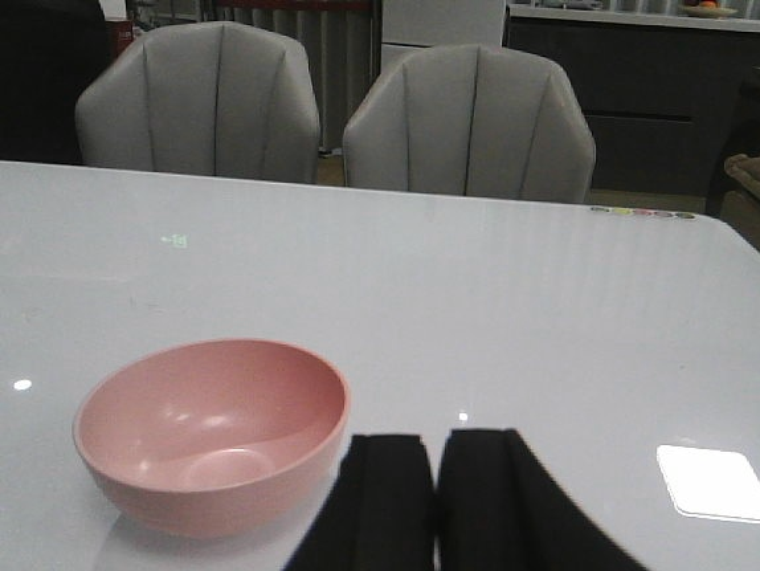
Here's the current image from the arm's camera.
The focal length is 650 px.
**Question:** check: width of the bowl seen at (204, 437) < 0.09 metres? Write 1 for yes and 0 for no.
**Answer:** 0

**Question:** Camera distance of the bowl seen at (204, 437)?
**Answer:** 0.371 metres

